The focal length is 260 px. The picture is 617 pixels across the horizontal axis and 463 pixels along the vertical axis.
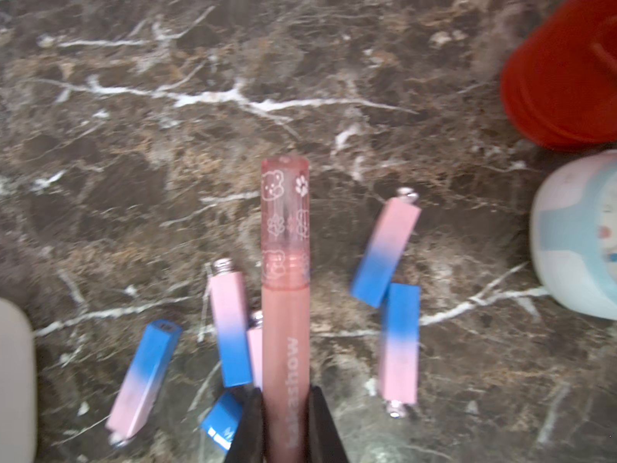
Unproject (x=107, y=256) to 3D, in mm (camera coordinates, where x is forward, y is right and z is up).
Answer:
(195, -163, -19)

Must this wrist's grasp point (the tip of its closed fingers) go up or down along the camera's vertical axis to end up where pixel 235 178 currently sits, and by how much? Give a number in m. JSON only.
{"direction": "up", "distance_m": 0.091}

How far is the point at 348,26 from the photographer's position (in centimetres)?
22.1

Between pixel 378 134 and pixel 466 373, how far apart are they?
173 mm

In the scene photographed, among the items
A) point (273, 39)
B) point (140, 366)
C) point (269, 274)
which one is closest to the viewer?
point (269, 274)

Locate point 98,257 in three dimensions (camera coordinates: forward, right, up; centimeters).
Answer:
(19.4, -17.1, -2.0)

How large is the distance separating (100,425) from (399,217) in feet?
0.864

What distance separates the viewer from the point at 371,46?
8.63 inches

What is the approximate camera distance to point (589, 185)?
0.172m

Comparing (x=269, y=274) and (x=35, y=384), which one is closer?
(x=269, y=274)

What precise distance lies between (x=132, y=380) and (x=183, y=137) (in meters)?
0.174

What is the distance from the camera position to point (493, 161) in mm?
210

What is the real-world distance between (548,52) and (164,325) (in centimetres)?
30.5

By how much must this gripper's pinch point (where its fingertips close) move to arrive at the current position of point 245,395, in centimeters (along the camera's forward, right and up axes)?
(9.1, -3.8, -6.1)

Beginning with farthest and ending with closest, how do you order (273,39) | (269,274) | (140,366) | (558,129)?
(273,39) → (558,129) → (140,366) → (269,274)

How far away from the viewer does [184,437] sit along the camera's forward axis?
18.2 cm

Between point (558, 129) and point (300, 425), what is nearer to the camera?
point (300, 425)

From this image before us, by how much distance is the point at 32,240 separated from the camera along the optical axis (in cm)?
19.4

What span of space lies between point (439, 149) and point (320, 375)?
0.596 feet

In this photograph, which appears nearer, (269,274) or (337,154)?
(269,274)

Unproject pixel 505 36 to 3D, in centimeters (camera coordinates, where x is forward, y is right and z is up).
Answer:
(22.2, 15.3, 14.4)

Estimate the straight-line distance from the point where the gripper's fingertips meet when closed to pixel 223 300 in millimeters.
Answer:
94

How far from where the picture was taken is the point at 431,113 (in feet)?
0.701

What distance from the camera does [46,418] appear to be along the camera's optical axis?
180 millimetres

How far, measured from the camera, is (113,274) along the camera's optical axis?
0.193m

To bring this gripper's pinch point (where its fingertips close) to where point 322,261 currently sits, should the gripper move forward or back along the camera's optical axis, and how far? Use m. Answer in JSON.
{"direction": "forward", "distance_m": 0.104}

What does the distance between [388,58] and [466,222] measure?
0.444 ft
